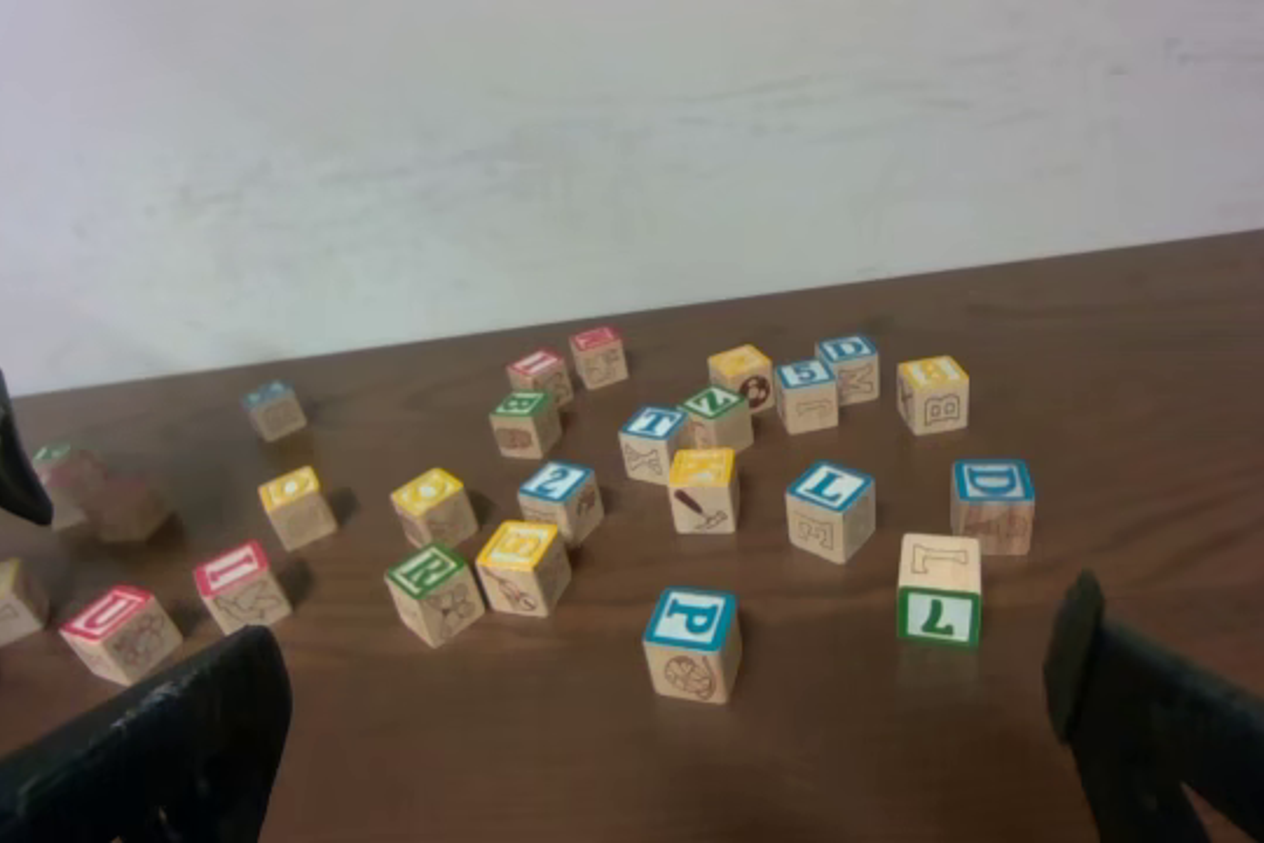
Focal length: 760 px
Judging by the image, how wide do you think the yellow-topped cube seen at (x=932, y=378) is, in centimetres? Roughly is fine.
4 cm
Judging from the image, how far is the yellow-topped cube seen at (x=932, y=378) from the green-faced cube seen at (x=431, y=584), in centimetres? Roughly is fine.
28 cm
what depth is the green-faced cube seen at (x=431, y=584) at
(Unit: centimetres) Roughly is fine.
33 cm
